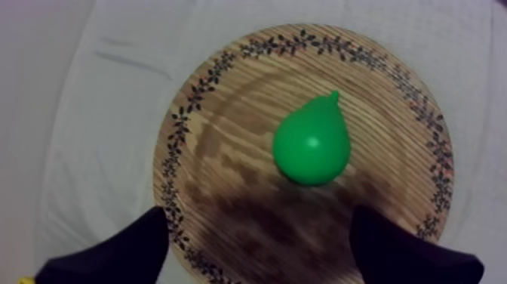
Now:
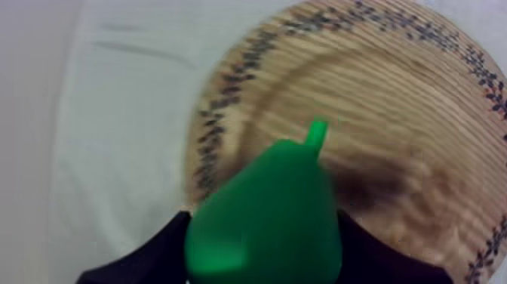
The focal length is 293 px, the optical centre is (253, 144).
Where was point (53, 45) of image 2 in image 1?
[67, 55]
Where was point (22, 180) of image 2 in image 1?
[30, 165]
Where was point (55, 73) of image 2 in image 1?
[67, 79]
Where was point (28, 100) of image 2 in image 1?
[42, 98]
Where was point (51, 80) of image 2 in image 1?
[63, 84]
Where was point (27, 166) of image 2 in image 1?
[36, 154]
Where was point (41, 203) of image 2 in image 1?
[44, 187]
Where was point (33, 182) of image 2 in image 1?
[39, 168]
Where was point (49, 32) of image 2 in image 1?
[64, 44]
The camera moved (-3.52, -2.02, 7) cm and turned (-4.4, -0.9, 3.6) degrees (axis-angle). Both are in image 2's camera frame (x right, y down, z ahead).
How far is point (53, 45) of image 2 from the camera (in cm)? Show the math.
Same point in image 1: (67, 55)
Lens distortion: too large to triangulate
Estimated depth ≈ 28.8 cm
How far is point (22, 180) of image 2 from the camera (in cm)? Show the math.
Same point in image 1: (30, 165)
Lens distortion: too large to triangulate
Estimated depth ≈ 28.9 cm
